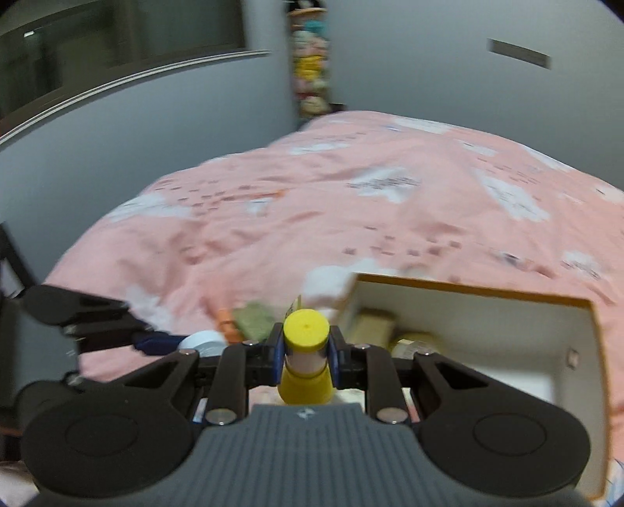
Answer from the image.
Between the spot at (66,354) and the spot at (154,49), which is further from where the shot was taken?

spot at (154,49)

Between the spot at (206,109) and the spot at (509,188), which is further from where the shot was taken?

spot at (206,109)

Between the spot at (265,23) and the spot at (415,197), which is further from where the shot was taken?

spot at (265,23)

